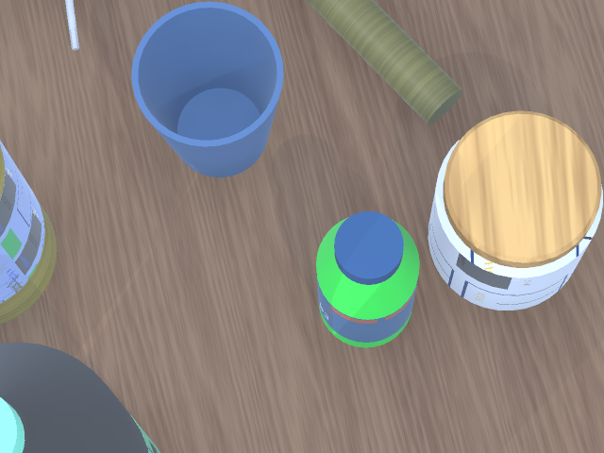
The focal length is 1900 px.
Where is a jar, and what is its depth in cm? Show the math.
Position in the image: (514, 209)
Edges: (434, 194), (597, 227)
Size in pixels = √((597 − 434)² + (227 − 194)²) = 166 px
Real size ≈ 7.5 cm
Distance from the camera = focal length × real size / size in pixels = 1900 × 7.5 / 166 = 85.8 cm
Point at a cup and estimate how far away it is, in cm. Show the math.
Position in the image: (209, 85)
Edges: (158, 132), (271, 35)
Size in pixels = √((271 − 158)² + (132 − 35)²) = 149 px
Real size ≈ 6.9 cm
Distance from the camera = focal length × real size / size in pixels = 1900 × 6.9 / 149 = 88.0 cm
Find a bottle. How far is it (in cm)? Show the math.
Position in the image: (366, 278)
Edges: (317, 279), (417, 279)
Size in pixels = 417 − 317 = 100 px
Real size ≈ 4.5 cm
Distance from the camera = focal length × real size / size in pixels = 1900 × 4.5 / 100 = 85.5 cm
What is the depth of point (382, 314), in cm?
85.9
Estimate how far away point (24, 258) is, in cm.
88.0
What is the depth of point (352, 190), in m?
0.956
